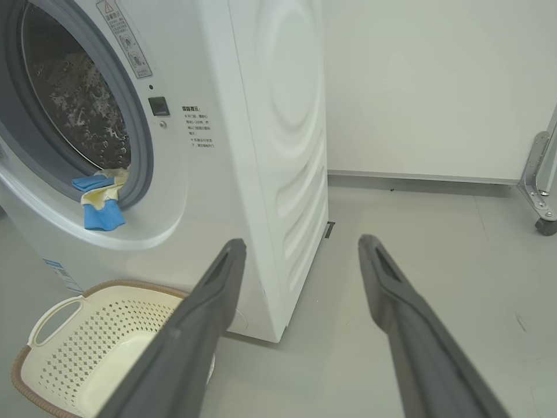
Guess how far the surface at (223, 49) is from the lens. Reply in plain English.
Approximately 29.8 centimetres.

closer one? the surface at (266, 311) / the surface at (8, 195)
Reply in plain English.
The surface at (266, 311) is nearer.

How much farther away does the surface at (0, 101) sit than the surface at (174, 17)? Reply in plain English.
It's 21.5 centimetres deeper.

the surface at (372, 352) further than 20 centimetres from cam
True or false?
True.

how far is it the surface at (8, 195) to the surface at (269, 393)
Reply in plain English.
About 62.4 centimetres.

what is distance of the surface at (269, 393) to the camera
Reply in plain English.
It's roughly 50.6 centimetres from the lens.

